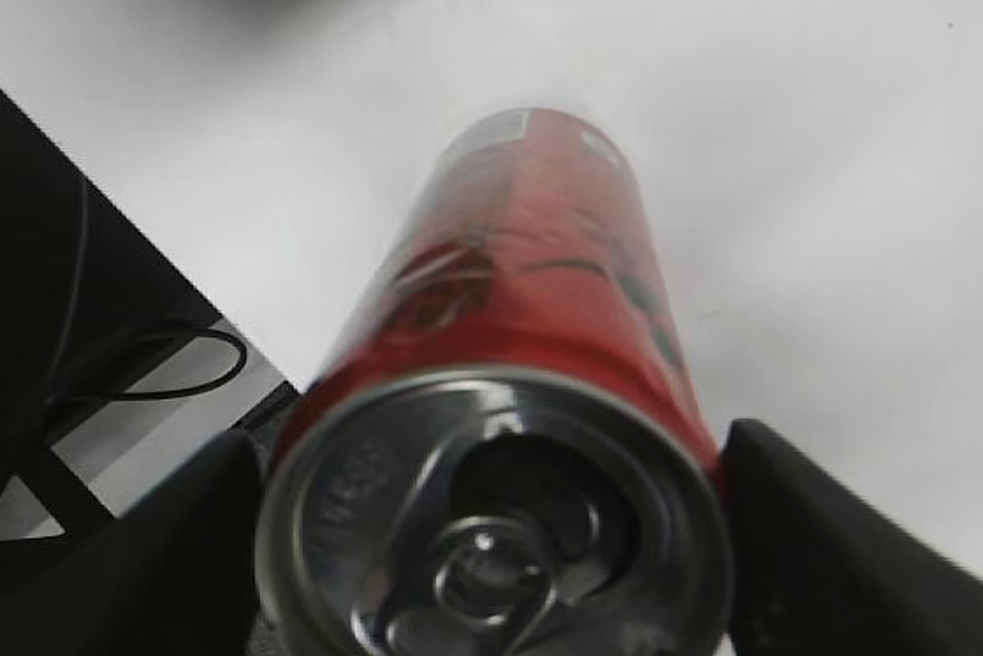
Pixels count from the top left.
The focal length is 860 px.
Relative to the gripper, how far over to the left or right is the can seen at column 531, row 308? 0.2 in to the right
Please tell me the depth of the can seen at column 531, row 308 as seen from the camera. ~4.0 in
